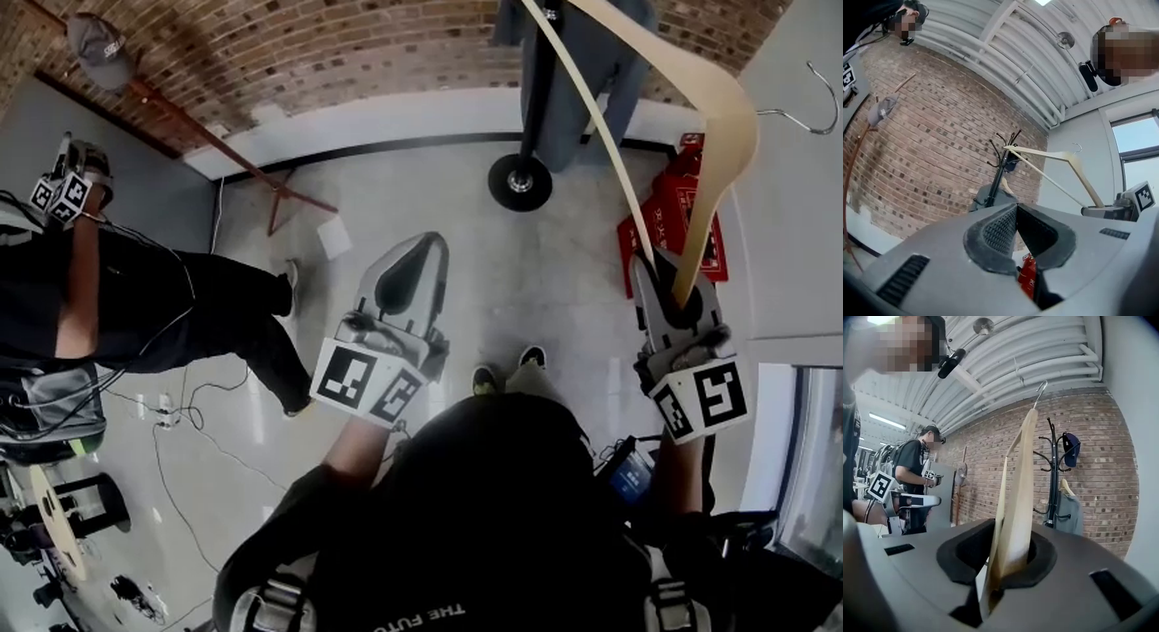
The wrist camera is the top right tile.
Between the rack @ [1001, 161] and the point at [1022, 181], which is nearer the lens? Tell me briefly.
The rack @ [1001, 161].
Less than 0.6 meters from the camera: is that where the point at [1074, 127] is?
No
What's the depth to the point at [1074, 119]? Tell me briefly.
Estimated at 1.35 meters.
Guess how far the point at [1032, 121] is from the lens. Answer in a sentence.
I'd say 1.56 meters.
